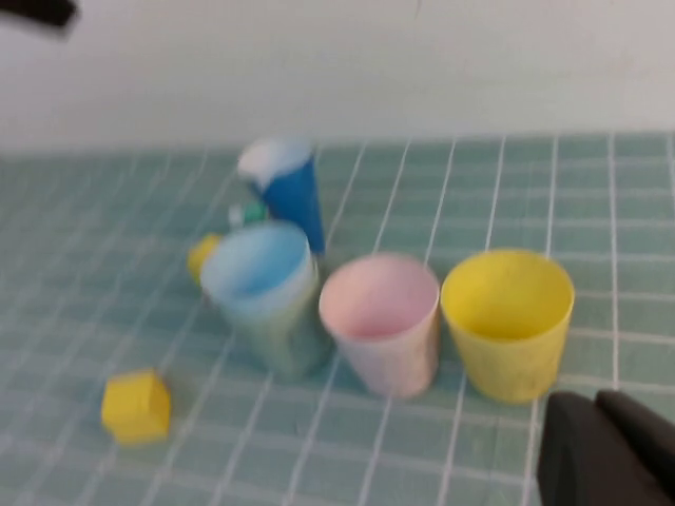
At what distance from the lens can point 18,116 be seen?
81.9 centimetres

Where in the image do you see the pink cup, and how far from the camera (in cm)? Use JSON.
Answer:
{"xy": [380, 320], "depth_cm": 45.1}

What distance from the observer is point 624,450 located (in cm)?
9.0

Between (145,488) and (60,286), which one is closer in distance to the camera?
(145,488)

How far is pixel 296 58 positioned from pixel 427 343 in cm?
34.5

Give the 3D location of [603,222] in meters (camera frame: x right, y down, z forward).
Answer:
(0.212, -0.030, 0.495)

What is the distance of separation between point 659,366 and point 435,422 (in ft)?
0.474

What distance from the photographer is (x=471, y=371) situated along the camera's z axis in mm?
406

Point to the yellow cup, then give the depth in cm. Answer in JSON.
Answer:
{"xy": [509, 320], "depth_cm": 43.4}

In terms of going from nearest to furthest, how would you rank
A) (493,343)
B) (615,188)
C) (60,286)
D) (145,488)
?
(493,343) → (145,488) → (615,188) → (60,286)

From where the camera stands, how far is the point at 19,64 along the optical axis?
749 mm

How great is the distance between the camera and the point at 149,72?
2.275ft

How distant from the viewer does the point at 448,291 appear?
39.7 cm

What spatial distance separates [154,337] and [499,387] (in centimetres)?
28.7

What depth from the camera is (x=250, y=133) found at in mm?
710

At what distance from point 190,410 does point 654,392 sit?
31.1 cm

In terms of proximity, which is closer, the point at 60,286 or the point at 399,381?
the point at 399,381

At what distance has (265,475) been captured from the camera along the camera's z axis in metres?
0.416

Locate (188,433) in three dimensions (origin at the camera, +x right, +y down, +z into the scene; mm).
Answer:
(-100, 123, 456)
